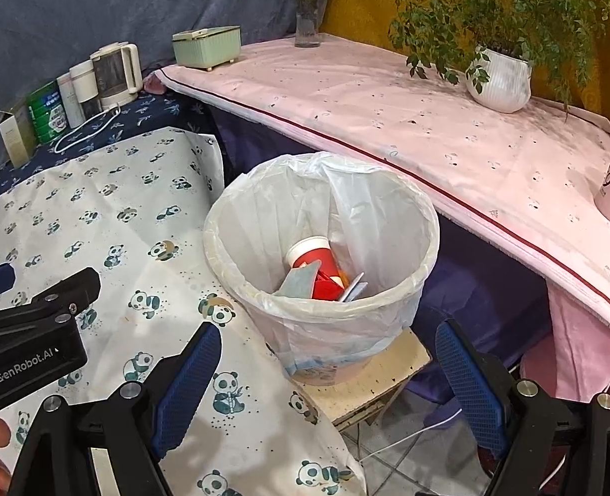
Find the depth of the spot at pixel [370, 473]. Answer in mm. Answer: 716 mm.
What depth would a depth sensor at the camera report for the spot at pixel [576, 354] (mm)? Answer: 254 mm.
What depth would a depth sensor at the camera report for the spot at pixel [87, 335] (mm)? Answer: 243 mm.
